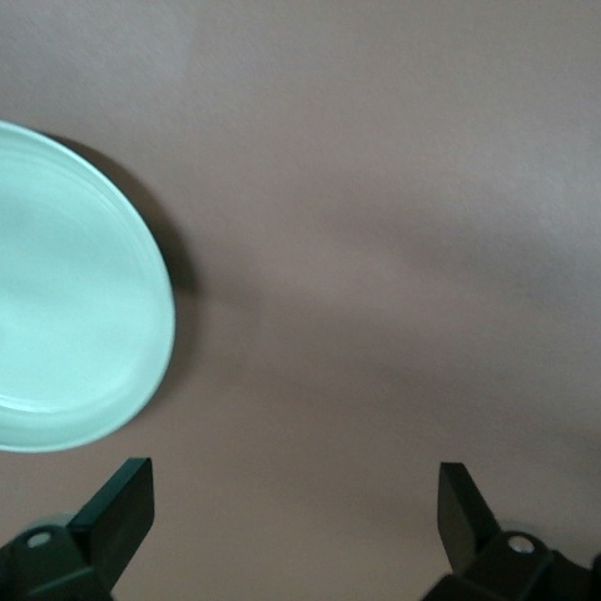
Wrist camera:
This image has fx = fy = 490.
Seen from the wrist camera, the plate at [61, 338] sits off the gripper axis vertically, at 2.9 centimeters up.
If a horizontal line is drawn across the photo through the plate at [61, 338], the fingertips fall below it.
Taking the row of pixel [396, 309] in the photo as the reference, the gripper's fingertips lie below it.
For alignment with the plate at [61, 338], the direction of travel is left.
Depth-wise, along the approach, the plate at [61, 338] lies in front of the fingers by 14.3 centimeters.
